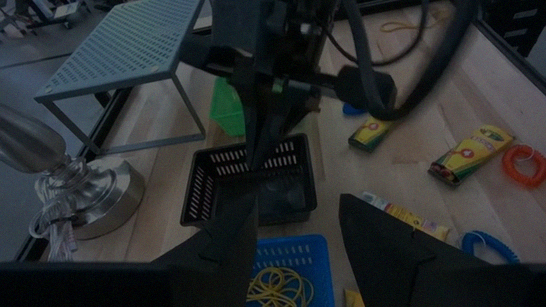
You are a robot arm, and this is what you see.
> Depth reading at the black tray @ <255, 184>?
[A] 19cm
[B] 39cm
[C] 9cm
B
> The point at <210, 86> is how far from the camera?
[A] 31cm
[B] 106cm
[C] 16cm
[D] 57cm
D
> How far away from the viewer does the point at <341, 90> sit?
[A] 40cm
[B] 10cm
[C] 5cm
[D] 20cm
D
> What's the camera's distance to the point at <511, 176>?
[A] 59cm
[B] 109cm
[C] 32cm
C
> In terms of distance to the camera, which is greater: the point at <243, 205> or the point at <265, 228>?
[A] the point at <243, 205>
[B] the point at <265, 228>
B
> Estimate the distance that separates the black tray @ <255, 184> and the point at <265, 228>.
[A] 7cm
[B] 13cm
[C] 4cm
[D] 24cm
A
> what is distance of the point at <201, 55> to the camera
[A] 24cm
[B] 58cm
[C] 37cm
A
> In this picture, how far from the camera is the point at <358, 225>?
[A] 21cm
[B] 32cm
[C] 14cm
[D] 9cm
D
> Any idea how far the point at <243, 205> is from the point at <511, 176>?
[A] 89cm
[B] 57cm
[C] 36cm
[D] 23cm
C
